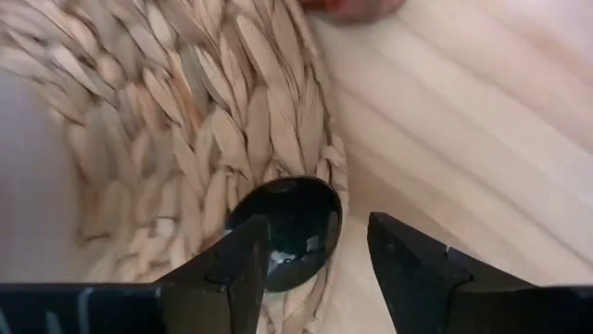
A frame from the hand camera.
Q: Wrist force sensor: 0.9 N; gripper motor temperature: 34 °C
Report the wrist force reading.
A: 0.9 N
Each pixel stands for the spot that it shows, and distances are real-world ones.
Q: how far is it point column 425, row 102 to point column 288, row 147
A: approximately 7.0 cm
Q: From the spot @ column 289, row 232, how far is point column 353, row 286?
A: approximately 5.1 cm
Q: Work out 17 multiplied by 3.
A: 51
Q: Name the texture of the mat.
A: Woven, braided strands
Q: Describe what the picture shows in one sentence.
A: A gripper's two black fingers are near a dark, shiny, rounded object at the edge of a woven mat on a pale wooden surface.
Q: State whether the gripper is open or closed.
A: The gripper is open.
